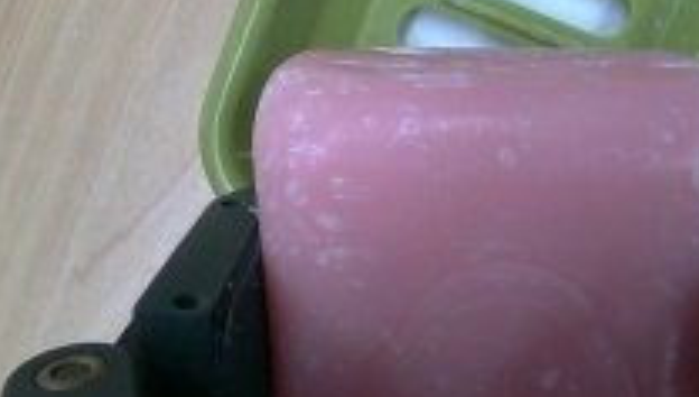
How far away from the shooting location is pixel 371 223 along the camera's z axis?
74 millimetres

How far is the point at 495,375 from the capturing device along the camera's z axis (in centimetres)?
7.6

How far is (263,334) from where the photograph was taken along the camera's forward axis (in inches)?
3.30

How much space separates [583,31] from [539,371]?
0.088m

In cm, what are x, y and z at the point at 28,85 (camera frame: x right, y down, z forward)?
(-7.5, -2.6, 17.9)

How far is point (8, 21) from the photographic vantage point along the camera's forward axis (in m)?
0.178

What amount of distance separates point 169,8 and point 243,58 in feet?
0.163

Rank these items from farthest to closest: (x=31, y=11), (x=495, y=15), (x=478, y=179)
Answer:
(x=31, y=11) → (x=495, y=15) → (x=478, y=179)

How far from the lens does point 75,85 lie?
177mm

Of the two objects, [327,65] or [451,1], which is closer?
[327,65]

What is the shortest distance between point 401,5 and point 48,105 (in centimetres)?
8.8

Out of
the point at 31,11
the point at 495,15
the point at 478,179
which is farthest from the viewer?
the point at 31,11

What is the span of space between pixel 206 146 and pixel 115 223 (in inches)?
2.26

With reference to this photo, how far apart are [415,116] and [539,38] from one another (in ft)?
0.272

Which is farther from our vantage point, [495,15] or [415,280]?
[495,15]

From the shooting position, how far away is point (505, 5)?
0.478 feet

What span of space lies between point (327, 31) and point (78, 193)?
7.6cm

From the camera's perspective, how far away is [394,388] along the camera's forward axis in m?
0.079

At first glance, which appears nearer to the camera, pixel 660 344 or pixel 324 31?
pixel 660 344

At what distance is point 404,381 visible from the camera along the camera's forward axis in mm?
78

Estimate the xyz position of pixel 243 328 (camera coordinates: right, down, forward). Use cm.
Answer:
(-1.1, 1.4, 7.8)

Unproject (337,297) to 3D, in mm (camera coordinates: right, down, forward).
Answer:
(-1, 10, 77)

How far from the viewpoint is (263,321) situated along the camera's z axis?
0.275ft
